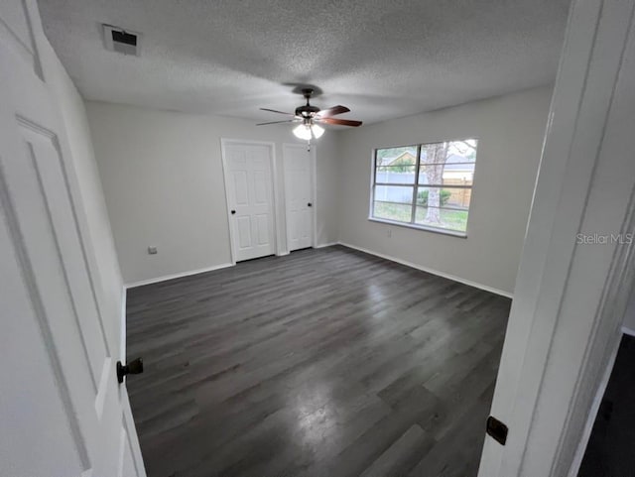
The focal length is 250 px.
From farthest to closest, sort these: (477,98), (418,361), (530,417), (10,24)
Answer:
(477,98) → (418,361) → (530,417) → (10,24)

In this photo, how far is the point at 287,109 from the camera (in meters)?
3.51

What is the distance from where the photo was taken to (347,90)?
2721 mm

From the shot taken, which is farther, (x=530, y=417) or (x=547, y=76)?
(x=547, y=76)

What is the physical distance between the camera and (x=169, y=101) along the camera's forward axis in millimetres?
3045

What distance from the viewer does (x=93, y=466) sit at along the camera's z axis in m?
0.49

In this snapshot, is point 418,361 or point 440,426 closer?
point 440,426

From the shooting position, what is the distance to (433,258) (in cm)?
396

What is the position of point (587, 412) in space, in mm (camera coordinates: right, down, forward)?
(946, 607, 887)

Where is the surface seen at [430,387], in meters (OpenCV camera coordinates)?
(0.83, 1.10, 1.88)

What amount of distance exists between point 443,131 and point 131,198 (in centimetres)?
437

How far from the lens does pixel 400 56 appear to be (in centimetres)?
196

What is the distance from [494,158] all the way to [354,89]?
192cm

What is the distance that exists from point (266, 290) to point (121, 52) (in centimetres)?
272

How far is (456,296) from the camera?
324 centimetres

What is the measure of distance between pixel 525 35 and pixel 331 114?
1.57 m

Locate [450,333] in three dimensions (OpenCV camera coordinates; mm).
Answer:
(1307, 933, 2484)

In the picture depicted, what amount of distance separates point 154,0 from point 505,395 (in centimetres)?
224

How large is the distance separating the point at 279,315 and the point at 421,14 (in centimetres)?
276

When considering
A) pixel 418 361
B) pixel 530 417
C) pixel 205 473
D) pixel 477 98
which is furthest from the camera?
pixel 477 98

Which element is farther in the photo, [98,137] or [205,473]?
[98,137]

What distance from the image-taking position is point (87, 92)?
8.80 ft

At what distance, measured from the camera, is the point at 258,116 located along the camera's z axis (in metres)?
3.93
